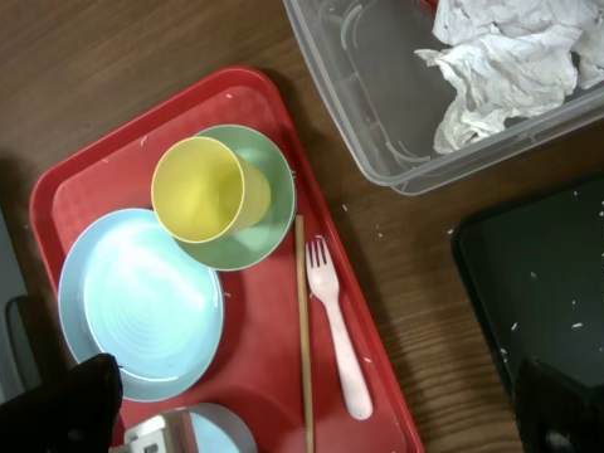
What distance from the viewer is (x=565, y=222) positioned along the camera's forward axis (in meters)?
0.31

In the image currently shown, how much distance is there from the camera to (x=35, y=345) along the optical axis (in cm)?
45.9

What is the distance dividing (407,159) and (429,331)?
0.477ft

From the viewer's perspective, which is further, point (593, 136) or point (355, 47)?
point (355, 47)

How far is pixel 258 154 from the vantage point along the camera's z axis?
33.8 centimetres

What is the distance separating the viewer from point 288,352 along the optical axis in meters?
0.37

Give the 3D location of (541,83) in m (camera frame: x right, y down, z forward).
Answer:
(0.176, -0.105, 0.291)

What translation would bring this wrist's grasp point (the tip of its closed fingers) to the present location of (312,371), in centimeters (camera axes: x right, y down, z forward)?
(0.7, 9.5, 27.0)

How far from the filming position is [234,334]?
386 mm

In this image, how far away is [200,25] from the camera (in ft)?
1.30

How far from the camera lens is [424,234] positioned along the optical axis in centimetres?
33.9

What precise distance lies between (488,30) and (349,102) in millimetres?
117

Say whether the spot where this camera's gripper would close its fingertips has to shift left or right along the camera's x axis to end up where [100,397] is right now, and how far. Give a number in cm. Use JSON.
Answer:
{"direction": "left", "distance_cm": 4.6}

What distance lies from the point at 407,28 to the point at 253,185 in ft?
0.61

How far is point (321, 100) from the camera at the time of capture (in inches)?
14.29

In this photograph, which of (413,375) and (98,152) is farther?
(98,152)

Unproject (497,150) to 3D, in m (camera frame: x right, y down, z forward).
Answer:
(0.142, -0.055, 0.289)

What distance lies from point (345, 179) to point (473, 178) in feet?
0.35

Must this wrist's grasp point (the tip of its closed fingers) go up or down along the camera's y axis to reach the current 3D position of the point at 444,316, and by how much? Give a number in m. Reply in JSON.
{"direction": "down", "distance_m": 0.040}

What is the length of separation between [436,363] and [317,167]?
0.640 feet

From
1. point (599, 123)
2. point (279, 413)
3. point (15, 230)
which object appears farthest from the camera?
point (15, 230)

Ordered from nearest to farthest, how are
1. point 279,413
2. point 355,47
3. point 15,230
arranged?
1. point 355,47
2. point 279,413
3. point 15,230

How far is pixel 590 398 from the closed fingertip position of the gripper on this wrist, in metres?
0.05

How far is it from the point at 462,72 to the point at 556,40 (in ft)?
0.21

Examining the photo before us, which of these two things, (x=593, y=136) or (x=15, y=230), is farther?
(x=15, y=230)

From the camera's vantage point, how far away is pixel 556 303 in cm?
31.0

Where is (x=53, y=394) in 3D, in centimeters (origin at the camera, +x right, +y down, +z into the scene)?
(-4.4, 3.0, 7.4)
